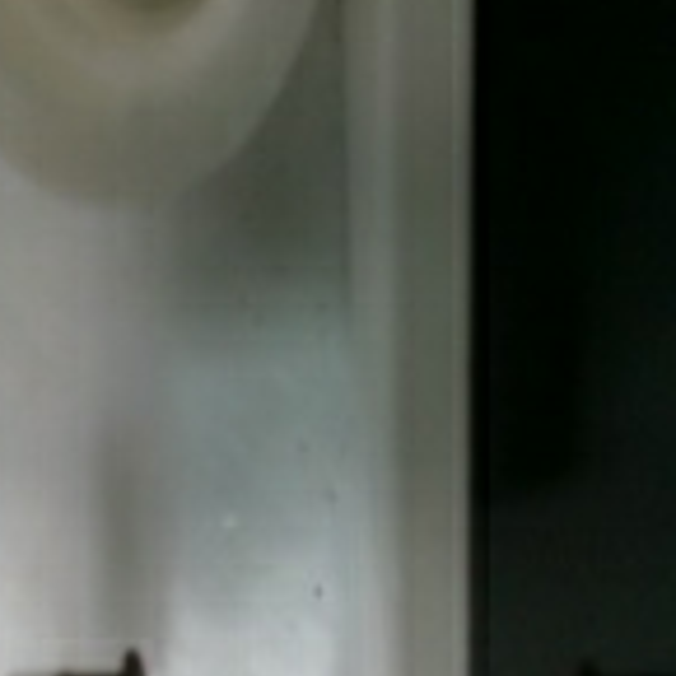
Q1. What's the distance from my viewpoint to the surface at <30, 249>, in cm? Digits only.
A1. 11.8

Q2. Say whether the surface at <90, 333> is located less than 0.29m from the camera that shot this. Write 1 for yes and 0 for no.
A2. 1

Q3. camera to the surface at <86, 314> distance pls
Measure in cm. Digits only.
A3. 12.0

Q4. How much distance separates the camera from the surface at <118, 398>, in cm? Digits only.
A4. 12.4

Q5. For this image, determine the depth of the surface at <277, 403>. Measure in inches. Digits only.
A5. 5.0

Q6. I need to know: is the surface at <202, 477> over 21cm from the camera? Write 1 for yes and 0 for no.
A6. 0

